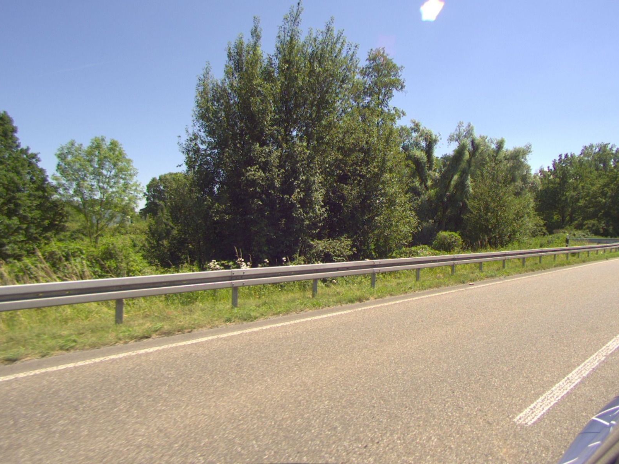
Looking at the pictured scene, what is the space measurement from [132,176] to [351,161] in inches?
1003

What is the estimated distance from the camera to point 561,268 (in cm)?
1549

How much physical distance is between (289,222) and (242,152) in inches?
101

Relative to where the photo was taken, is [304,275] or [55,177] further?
[55,177]

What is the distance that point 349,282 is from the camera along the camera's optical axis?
1131cm

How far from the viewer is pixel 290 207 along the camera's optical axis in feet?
38.5

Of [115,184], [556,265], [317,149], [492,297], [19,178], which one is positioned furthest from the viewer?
[115,184]

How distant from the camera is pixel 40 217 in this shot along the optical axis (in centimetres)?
2948

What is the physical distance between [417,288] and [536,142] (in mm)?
52558

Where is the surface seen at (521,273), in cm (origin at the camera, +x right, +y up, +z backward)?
(732, -137, -1356)

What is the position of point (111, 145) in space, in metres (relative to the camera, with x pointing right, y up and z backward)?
(-15.52, 6.48, -29.46)

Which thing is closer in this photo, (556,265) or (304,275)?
(304,275)

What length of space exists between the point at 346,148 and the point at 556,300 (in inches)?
291

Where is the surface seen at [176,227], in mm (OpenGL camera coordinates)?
(-5327, 176, -15132)

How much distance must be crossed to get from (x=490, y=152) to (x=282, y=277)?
5443 cm

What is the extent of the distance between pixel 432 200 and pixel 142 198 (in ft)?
131

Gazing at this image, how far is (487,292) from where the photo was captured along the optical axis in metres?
9.28

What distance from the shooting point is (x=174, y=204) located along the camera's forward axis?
15.0 m

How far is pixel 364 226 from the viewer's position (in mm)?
13625

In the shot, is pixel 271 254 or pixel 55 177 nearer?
pixel 271 254

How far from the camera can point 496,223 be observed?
28724 millimetres

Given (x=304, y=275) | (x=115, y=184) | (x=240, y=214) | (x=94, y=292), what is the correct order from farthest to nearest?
(x=115, y=184) → (x=240, y=214) → (x=304, y=275) → (x=94, y=292)

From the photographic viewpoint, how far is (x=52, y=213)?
27883 millimetres
